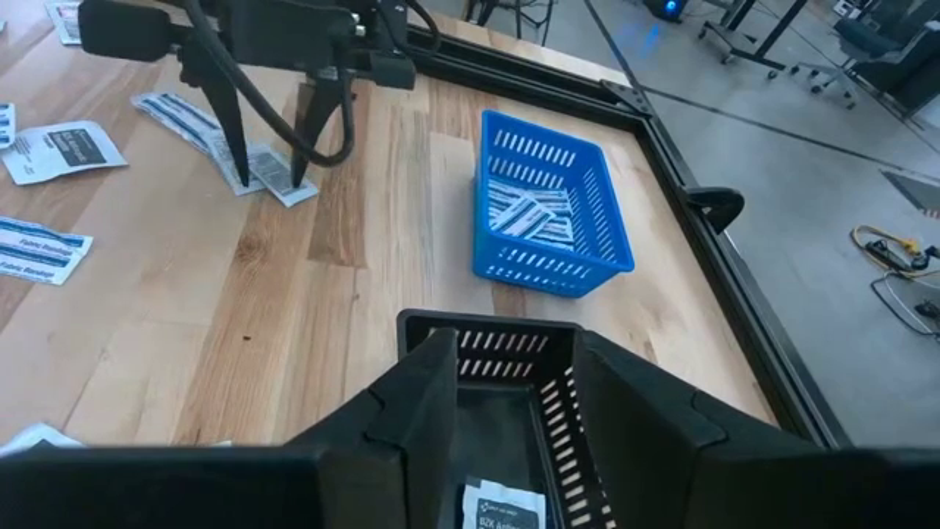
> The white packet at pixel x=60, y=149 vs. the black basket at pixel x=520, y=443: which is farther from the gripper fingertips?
white packet
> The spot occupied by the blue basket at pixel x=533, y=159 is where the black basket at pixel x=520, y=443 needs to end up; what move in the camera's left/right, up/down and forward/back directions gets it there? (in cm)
right 2.8 / up 20.0 / forward 15.4
